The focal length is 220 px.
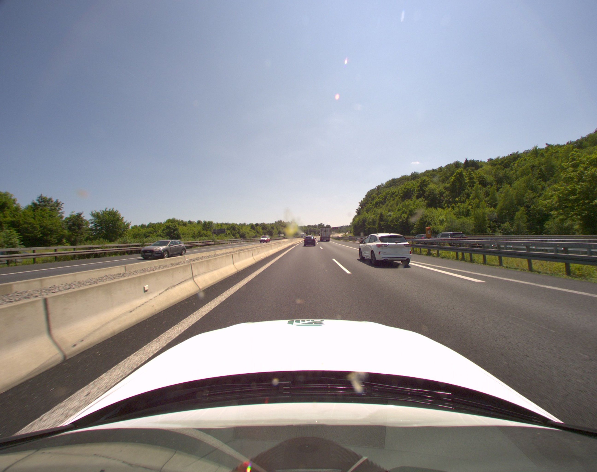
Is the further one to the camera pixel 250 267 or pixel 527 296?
pixel 250 267

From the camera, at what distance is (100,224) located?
144 ft

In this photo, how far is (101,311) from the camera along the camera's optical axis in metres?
3.58

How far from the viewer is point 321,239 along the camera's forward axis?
7195cm

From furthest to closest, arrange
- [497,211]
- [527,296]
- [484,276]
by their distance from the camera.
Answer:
[497,211], [484,276], [527,296]

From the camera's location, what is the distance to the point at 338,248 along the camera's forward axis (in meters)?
28.2

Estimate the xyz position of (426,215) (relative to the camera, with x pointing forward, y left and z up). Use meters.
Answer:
(61.20, -34.01, 5.14)

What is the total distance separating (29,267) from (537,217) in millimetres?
88041

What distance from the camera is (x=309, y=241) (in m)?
32.9

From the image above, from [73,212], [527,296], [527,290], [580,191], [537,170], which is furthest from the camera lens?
[537,170]

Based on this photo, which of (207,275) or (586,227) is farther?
(586,227)

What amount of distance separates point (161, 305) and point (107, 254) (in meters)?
24.0

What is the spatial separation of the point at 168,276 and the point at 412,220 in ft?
240

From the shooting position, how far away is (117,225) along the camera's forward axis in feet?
150

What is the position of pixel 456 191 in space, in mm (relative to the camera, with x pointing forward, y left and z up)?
(70833, -48685, 13611)

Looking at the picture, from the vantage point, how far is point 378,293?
5931 millimetres

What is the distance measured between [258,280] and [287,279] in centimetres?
104

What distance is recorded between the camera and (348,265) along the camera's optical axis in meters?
11.5

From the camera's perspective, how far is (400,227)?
71238mm

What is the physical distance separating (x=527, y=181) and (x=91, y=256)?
304ft

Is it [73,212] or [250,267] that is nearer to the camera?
[250,267]

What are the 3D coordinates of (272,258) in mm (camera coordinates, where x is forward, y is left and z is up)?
(15606, 2081, -1662)

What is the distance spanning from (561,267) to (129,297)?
14.3 meters
